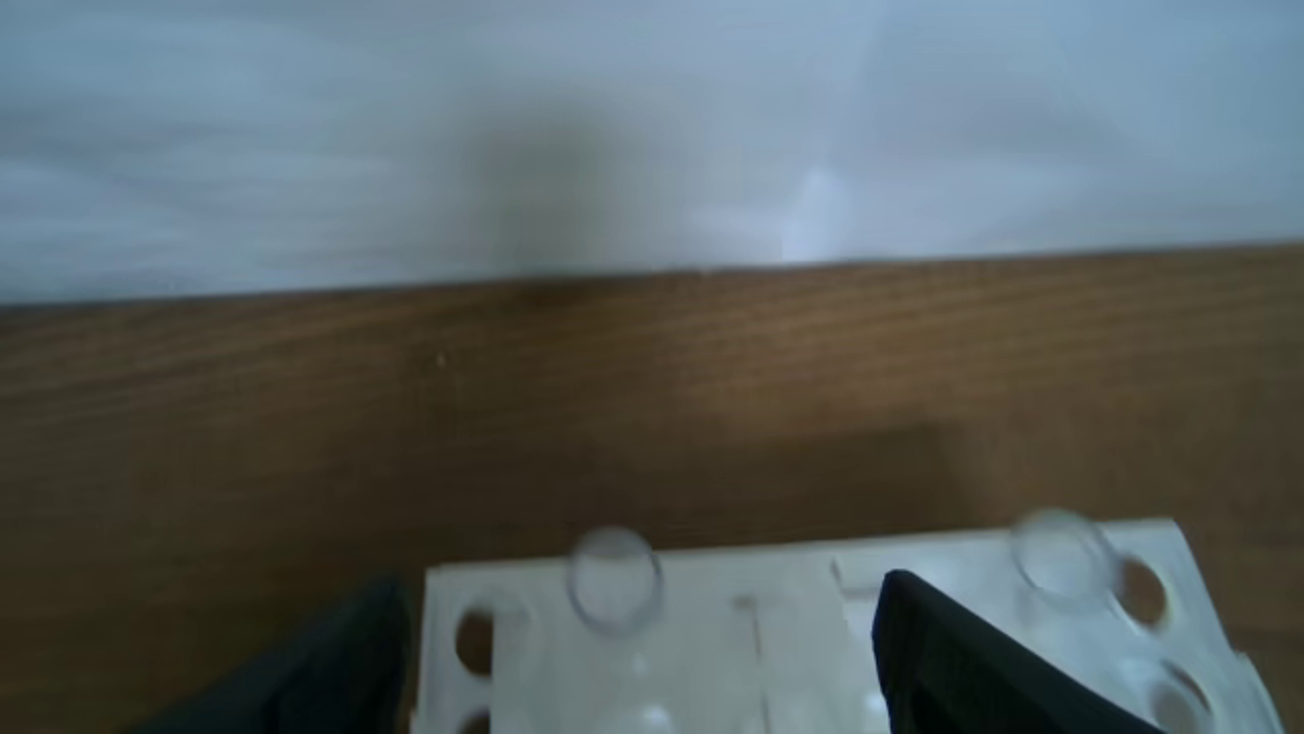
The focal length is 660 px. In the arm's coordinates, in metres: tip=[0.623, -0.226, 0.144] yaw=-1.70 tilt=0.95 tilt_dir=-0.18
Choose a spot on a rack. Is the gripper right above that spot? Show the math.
Rack: pixel (816, 643)
Going straight down, the gripper lands at: (633, 646)
Gap right in the picture: about 0.041 m
Gap up in the picture: about 0.002 m
Picture right, in the arm's axes = (cos(yaw), sin(yaw)) = (cos(-1.70), sin(-1.70)) = (-0.129, -0.992)
Picture up, in the arm's axes = (-sin(yaw), cos(yaw)) = (0.992, -0.129)
Move = gap right * picture right + gap up * picture up = 0.041 * (-0.129, -0.992) + 0.002 * (0.992, -0.129) = (-0.003, -0.041) m
Goal = tip + move = (0.623, -0.226) + (-0.003, -0.041) = (0.620, -0.267) m
Distance to move = sqrt((-0.003)^2 + (-0.041)^2) = 0.041 m
Lined up (within 0.02 m)? 0.041 >= 0.02, so no
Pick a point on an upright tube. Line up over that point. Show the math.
Upright tube: pixel (614, 578)
Going straight down, the gripper lands at: (633, 646)
Gap right in the picture: about -0.005 m
Gap up in the picture: about 0.014 m
Picture right, in the arm's axes = (cos(yaw), sin(yaw)) = (cos(-1.70), sin(-1.70)) = (-0.129, -0.992)
Picture up, in the arm's axes = (-sin(yaw), cos(yaw)) = (0.992, -0.129)
Move = gap right * picture right + gap up * picture up = -0.005 * (-0.129, -0.992) + 0.014 * (0.992, -0.129) = (0.015, 0.003) m
Goal = tip + move = (0.623, -0.226) + (0.015, 0.003) = (0.638, -0.223) m
Distance to move = sqrt(0.015^2 + 0.003^2) = 0.015 m
Already lined up (within 0.02 m)? 0.015 < 0.02, so yes
